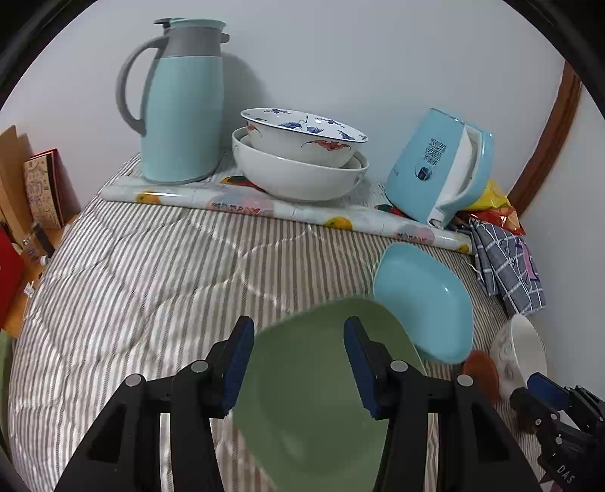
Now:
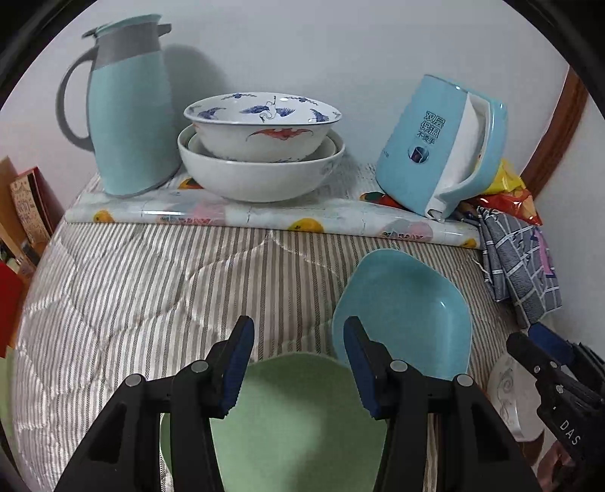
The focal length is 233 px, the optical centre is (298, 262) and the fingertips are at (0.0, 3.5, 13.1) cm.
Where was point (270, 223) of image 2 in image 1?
[310, 217]
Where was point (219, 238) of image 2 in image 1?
[266, 227]
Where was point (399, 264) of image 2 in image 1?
[414, 257]
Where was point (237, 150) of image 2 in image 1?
[289, 152]
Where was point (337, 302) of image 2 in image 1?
[368, 283]
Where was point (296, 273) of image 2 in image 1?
[333, 258]
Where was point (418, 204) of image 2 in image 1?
[421, 214]
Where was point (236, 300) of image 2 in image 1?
[287, 276]
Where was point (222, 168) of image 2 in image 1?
[278, 164]
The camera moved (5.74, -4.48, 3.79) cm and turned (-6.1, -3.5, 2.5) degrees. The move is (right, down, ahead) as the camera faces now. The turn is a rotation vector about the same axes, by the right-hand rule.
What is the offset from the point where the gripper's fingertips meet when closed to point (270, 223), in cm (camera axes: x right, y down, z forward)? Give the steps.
Match in image 1: (310, 217)
Lens distortion: small
Corrected for the turn = (310, 217) rotated by (6.1, 3.5, -2.5) degrees = (322, 190)
Parallax in x = 322 - 270 = 52 px
Pixels from centre = 322 - 298 = 24 px
Depth = (focal length * move right - pixels from centre * move ahead) / parallax = (233 * 5.74 - 24 * 3.79) / 52 = (1337.42 - 90.96) / 52 = 1246.46 / 52 = 24.0 cm
Right of the camera ~ -3.0 cm
Down from the camera ~ -4.2 cm
Offset = (right, down, depth) - fingertips = (-3.0, -4.2, 24.0) - (0.0, 3.5, 13.1) = (-3.0, -7.7, 10.9) cm
Between the fingers? no
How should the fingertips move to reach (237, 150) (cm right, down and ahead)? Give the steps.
Match in image 1: (289, 152)
Lens distortion: too large to triangulate
Estimated depth ~ 19.1 cm
Right of the camera ~ -5.6 cm
Down from the camera ~ -10.4 cm
Offset = (right, down, depth) - fingertips = (-5.6, -10.4, 19.1) - (0.0, 3.5, 13.1) = (-5.6, -13.9, 6.0) cm
Between the fingers? no
